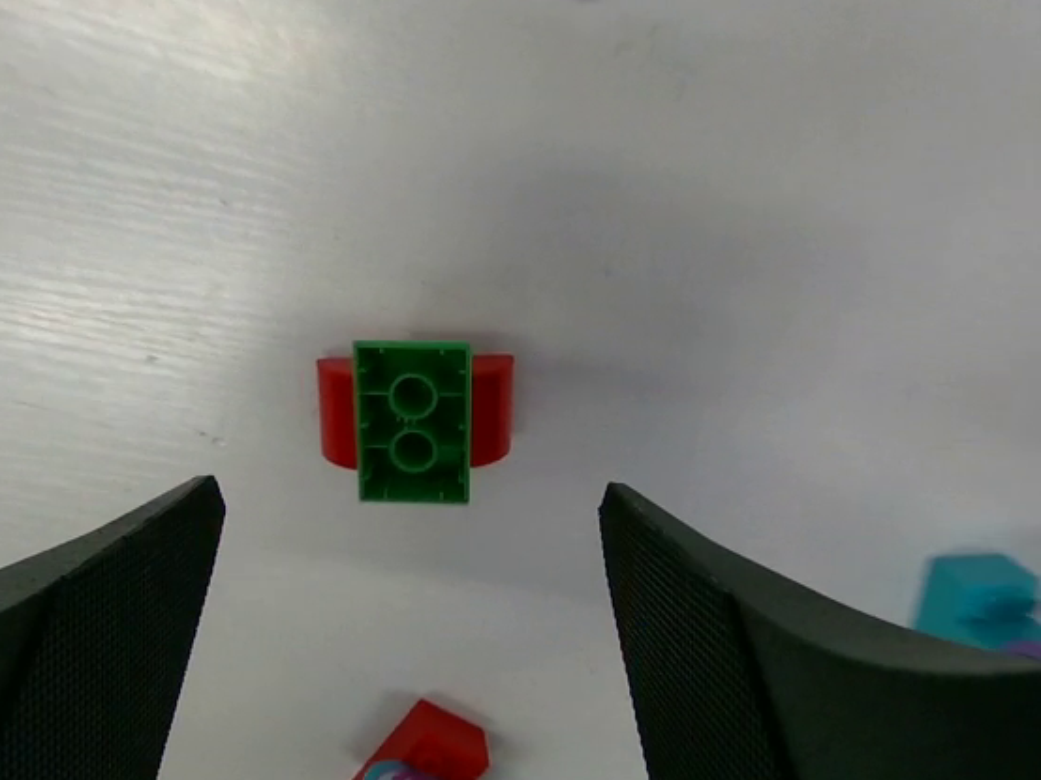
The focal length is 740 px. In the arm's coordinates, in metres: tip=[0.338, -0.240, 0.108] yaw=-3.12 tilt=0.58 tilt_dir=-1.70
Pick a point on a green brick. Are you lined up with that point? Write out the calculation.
Green brick: pixel (412, 382)
Spot straight below the gripper: (398, 412)
Error right in the image ~ 0.004 m
Error up in the image ~ 0.008 m
Image right, in the arm's axes = (cos(yaw), sin(yaw)) = (cos(-3.12), sin(-3.12)) = (-1.000, -0.022)
Image up, in the arm's axes = (-sin(yaw), cos(yaw)) = (0.022, -1.000)
Move = error right * image right + error up * image up = 0.004 * (-1.000, -0.022) + 0.008 * (0.022, -1.000) = (-0.004, -0.008) m
New position = tip + move = (0.338, -0.240) + (-0.004, -0.008) = (0.334, -0.248) m
Length of the move = sqrt((-0.004)**2 + (-0.008)**2) = 0.009 m
Lined up (within 0.02 m)? 0.009 < 0.02, so yes
